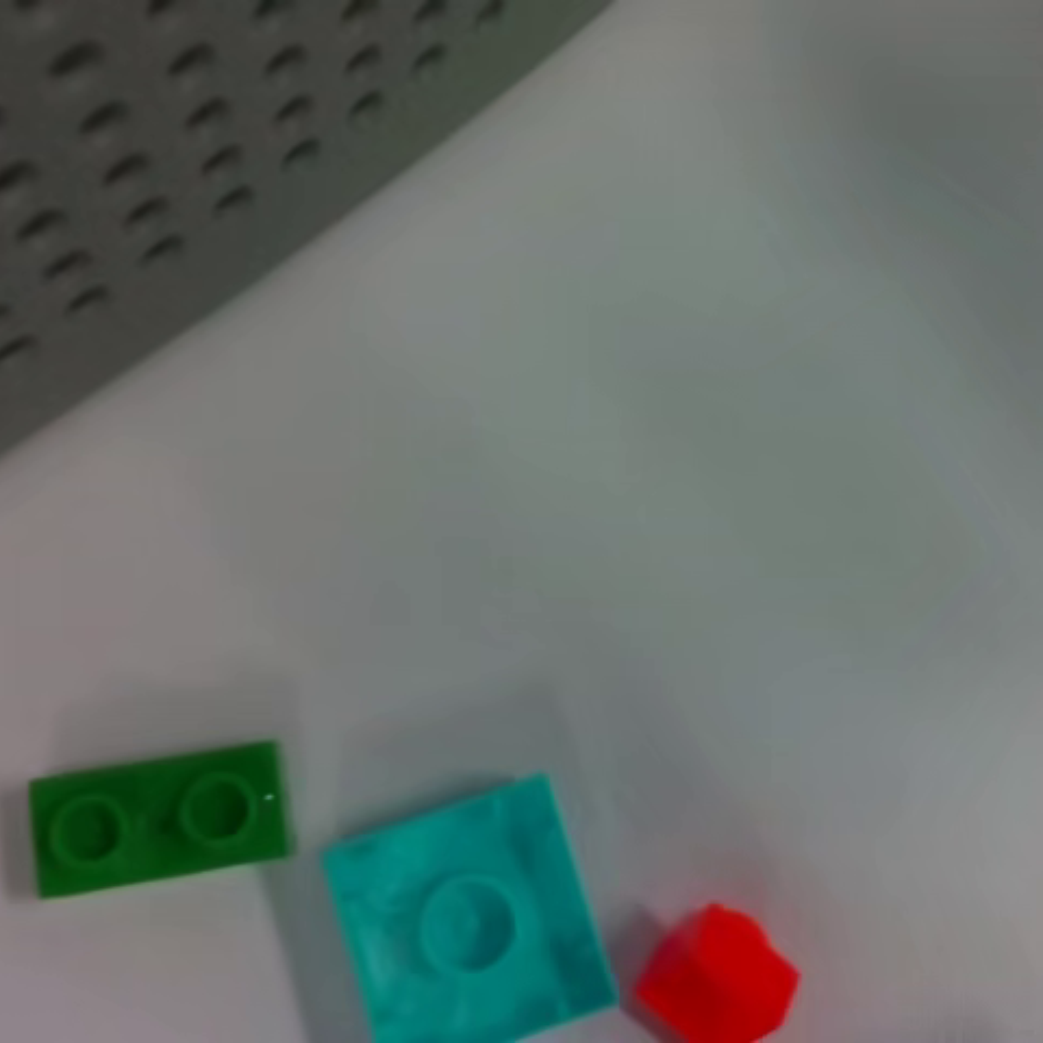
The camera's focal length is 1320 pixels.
Operator: How much is the width of the green block @ column 159, row 818, in metres?
Robot: 0.015 m
Operator: Let me check the distance from the green block @ column 159, row 818 to the red block @ column 718, row 974. Report lengths in metres.
Robot: 0.076 m
